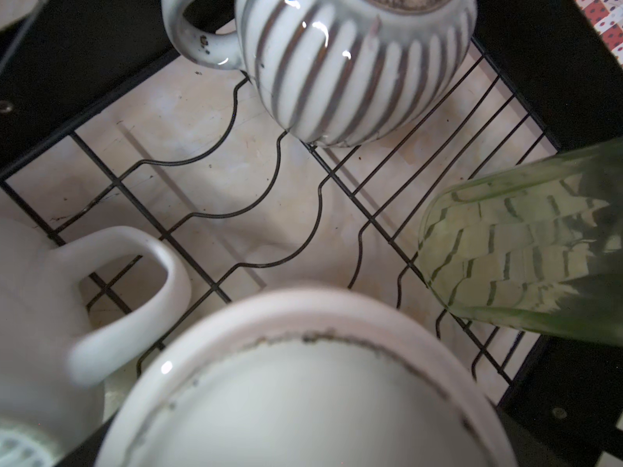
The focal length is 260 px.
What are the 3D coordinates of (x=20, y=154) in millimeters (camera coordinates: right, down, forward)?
(-138, -35, 117)

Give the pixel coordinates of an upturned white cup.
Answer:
(302,404)

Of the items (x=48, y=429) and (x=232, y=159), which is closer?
(x=48, y=429)

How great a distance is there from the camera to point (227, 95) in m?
0.155

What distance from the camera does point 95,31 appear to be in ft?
0.329

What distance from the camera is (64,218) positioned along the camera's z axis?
0.129m

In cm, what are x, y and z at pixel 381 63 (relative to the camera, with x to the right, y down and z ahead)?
(2.5, -5.7, 9.5)

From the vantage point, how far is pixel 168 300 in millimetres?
92

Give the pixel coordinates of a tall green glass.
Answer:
(532, 250)

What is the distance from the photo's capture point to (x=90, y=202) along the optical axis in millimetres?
134

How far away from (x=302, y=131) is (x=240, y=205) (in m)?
0.053

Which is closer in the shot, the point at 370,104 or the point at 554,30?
the point at 370,104

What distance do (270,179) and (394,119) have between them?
7.3cm

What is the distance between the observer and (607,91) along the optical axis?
163 millimetres

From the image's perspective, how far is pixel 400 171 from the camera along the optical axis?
17.6 centimetres

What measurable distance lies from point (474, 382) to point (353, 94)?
95 mm

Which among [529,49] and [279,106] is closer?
[279,106]

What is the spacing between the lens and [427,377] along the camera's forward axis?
0.193 feet

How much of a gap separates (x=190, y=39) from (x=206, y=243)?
9.3 centimetres
